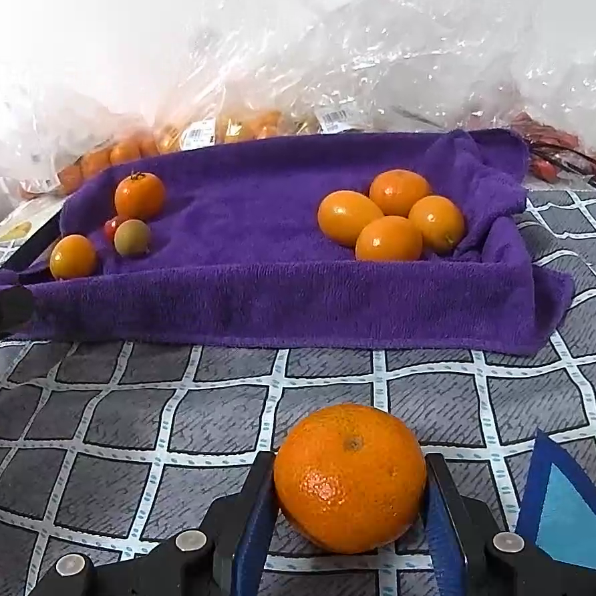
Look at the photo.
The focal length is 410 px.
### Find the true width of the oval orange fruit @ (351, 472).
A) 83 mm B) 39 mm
B)

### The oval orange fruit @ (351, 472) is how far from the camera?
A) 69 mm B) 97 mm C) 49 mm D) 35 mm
B)

